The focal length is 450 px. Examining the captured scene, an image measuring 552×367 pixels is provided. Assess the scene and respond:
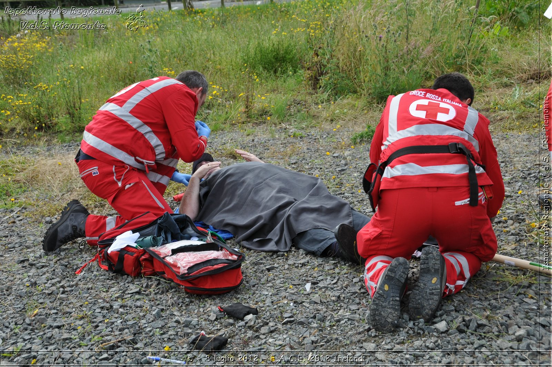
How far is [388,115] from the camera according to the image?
275 cm

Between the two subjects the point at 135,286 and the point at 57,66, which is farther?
the point at 57,66

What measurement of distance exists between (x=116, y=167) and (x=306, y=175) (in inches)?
62.3

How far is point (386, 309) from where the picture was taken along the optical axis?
2270mm

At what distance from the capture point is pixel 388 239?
2.54m

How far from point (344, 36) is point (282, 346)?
603 centimetres

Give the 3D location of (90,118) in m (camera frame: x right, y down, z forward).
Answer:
(-2.80, -0.98, 6.80)

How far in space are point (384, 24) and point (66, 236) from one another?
5.81 m

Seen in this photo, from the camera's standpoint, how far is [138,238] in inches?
129

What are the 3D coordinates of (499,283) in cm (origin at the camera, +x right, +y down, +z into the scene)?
(130, 58, 263)

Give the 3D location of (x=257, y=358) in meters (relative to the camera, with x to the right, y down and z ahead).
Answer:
(-0.09, 0.88, 2.27)

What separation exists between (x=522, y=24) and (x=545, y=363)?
7.64 meters

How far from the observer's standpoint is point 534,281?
260cm

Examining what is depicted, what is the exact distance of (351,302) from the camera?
266 centimetres

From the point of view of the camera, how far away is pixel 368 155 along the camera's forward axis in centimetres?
516

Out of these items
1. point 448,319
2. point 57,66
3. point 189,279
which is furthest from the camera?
point 57,66

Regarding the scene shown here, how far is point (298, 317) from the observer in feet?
8.38

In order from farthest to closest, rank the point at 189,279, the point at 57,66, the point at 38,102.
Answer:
1. the point at 57,66
2. the point at 38,102
3. the point at 189,279

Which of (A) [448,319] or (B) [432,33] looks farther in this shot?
(B) [432,33]

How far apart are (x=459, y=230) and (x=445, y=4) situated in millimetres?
5778

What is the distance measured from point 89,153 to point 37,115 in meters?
3.87

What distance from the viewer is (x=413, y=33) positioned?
7.11m
